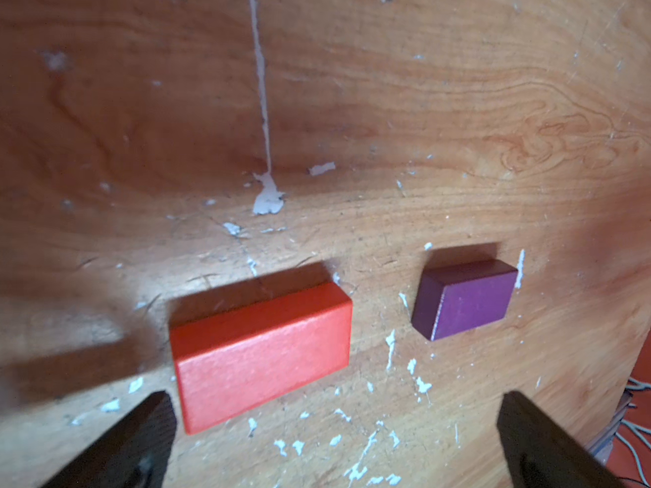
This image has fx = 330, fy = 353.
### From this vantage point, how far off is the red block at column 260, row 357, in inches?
~4.3 inches

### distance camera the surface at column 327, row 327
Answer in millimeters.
~120 millimeters

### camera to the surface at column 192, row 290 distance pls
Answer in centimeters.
~10.5 centimeters

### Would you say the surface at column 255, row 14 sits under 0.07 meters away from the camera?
No

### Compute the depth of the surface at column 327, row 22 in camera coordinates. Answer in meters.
~0.095 meters

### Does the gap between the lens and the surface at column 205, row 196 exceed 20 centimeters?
No

